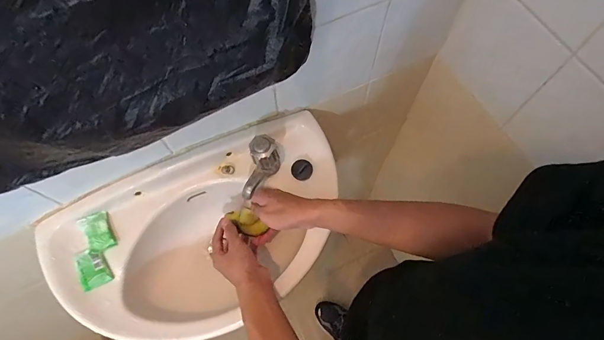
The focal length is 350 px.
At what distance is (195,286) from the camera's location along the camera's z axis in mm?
685

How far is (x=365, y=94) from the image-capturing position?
76.5 centimetres

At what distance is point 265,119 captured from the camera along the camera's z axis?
651 mm

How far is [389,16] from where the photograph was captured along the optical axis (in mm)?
574

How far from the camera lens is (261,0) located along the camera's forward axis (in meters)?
0.354

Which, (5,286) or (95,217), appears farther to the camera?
(5,286)

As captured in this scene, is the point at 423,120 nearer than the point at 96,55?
No

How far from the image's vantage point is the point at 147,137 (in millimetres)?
425

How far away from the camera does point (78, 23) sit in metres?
0.309

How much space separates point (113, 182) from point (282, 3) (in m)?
0.437

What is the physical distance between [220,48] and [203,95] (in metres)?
0.061

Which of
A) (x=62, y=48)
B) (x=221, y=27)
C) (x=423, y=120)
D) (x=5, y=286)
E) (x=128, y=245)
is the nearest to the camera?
(x=62, y=48)

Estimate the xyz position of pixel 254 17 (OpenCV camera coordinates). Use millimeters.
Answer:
(-49, -158, 365)

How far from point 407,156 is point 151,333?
2.576ft

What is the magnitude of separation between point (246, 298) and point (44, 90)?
0.358 m

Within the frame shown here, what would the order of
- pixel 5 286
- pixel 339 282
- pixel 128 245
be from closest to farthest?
pixel 128 245
pixel 5 286
pixel 339 282

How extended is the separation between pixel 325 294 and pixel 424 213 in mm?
1178

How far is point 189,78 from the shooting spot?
39.1cm

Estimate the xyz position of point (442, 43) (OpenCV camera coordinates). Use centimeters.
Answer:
(27.8, -25.1, 70.2)

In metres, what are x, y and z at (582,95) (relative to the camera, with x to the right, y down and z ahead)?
(0.386, -0.103, 0.486)

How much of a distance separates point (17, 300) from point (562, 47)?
1.635m

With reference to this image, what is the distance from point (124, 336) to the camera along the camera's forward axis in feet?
1.775

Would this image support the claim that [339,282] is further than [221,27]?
Yes
